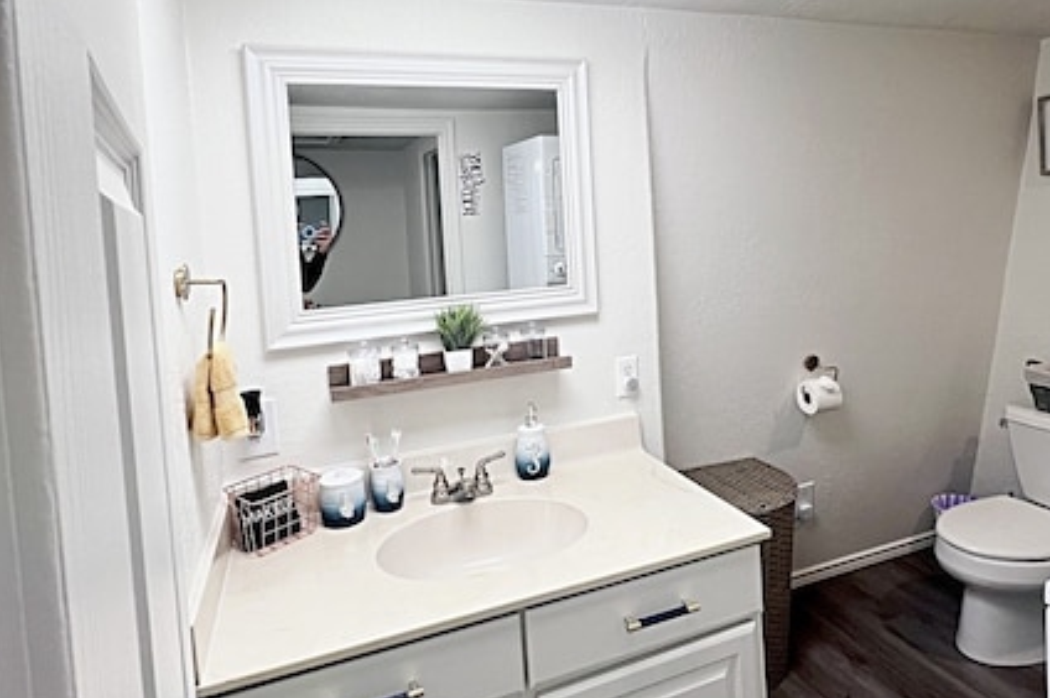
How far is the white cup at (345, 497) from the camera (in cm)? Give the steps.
Edges: (342, 466), (342, 529)
Actual span ≈ 14.5 cm
Span in pixels = 529 - 466 = 63 px
Focal length ≈ 710 px
Distance = focal length × actual span / span in pixels = 710 × 14.5 / 63 = 163.4 cm
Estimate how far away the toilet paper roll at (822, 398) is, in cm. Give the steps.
Edges: (795, 395), (843, 395)
Actual span ≈ 16.3 cm
Span in pixels = 843 - 795 = 48 px
Distance = focal length × actual span / span in pixels = 710 × 16.3 / 48 = 241.1 cm
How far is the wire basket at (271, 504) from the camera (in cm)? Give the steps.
Edges: (226, 510), (317, 510)
Actual span ≈ 20.0 cm
Span in pixels = 317 - 226 = 91 px
Distance = focal length × actual span / span in pixels = 710 × 20.0 / 91 = 156.0 cm
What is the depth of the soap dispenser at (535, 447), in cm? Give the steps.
Edges: (528, 405), (535, 481)
Actual span ≈ 20.0 cm
Span in pixels = √((535 - 528)² + (481 - 405)²) = 76 px
Distance = focal length × actual span / span in pixels = 710 × 20.0 / 76 = 186.8 cm
